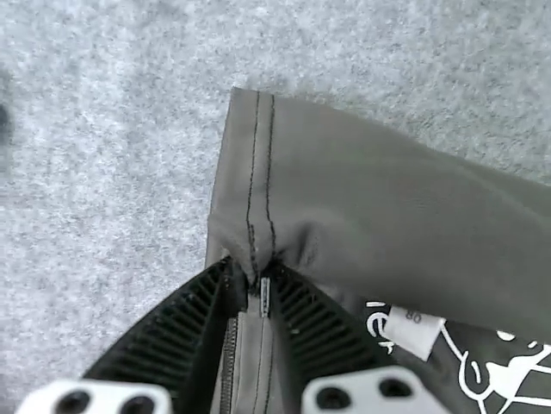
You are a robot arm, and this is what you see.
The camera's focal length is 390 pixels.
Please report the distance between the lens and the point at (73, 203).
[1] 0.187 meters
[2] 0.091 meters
[1]
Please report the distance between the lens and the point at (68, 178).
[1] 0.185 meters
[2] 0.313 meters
[1]
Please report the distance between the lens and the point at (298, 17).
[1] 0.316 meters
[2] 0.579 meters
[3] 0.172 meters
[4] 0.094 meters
[3]
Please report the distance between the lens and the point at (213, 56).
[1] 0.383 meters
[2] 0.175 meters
[2]
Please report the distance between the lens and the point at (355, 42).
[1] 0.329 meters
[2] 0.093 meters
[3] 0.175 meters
[3]
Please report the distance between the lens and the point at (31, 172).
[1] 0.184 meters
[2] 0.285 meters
[1]
